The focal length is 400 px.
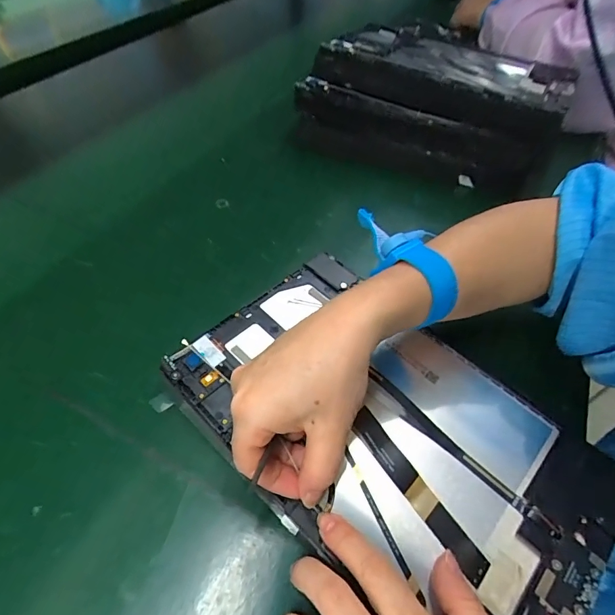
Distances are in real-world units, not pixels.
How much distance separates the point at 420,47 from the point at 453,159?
0.425 ft

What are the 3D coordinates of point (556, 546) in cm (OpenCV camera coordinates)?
(12.2, 11.7, 19.7)

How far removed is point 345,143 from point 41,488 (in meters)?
0.384

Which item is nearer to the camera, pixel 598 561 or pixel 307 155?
pixel 598 561

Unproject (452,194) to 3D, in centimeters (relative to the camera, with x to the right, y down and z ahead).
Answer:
(15.6, -12.2, 43.3)

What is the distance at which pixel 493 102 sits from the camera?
0.354 meters

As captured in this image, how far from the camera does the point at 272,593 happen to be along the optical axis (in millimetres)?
194

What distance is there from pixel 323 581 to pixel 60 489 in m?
0.149

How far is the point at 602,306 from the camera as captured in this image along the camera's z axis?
0.659 ft

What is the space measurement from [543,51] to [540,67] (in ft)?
0.143

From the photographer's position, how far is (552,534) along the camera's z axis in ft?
0.657

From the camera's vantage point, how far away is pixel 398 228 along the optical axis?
0.484 meters

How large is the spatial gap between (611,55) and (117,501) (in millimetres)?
565

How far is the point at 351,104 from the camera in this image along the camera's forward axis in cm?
40.8

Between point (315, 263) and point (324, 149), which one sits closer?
point (315, 263)

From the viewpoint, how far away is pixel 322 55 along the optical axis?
400 millimetres

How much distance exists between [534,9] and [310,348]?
0.558 meters

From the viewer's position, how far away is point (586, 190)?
226 mm

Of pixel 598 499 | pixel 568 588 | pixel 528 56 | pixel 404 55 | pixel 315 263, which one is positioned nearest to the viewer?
pixel 568 588

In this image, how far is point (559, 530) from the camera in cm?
20.2

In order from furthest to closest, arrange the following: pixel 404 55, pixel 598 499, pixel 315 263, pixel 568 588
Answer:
1. pixel 404 55
2. pixel 315 263
3. pixel 598 499
4. pixel 568 588

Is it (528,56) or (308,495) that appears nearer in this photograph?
(308,495)

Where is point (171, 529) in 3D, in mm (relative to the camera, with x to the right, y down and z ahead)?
(-70, 114, 207)
